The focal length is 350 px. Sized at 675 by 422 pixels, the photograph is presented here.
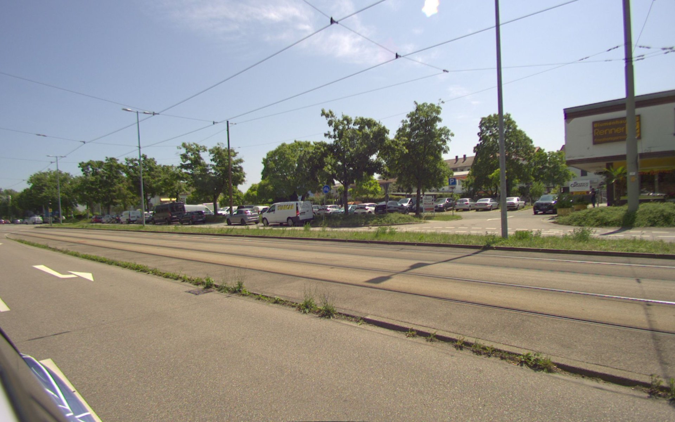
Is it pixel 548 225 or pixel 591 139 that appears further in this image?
pixel 591 139

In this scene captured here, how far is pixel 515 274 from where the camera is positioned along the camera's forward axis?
7024 millimetres

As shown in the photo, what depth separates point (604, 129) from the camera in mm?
21878

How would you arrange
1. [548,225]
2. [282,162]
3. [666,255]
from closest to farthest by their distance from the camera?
1. [666,255]
2. [548,225]
3. [282,162]

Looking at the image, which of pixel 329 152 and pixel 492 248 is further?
pixel 329 152

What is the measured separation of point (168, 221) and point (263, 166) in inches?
1164

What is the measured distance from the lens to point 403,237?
41.9 ft

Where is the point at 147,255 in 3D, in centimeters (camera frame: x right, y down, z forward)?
(-710, 171, 1346)

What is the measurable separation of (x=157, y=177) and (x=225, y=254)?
3920 cm

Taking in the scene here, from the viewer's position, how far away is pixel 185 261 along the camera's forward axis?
11326mm

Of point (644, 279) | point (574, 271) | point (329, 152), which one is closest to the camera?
point (644, 279)

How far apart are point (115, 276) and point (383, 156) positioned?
2150 centimetres

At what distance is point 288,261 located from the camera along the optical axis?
1028 cm

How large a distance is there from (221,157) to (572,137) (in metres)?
33.9

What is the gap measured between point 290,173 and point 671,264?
191ft

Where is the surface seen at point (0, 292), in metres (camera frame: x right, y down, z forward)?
(-6.98, 1.70, 7.37)

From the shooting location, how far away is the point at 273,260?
10682 mm

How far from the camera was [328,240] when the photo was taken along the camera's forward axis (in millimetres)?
14234

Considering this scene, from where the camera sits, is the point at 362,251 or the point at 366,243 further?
the point at 366,243

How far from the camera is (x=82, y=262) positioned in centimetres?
1267

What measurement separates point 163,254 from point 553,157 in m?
69.1

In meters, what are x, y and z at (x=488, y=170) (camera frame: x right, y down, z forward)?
(23.35, -5.71, 52.59)

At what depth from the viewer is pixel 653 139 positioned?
67.4 ft
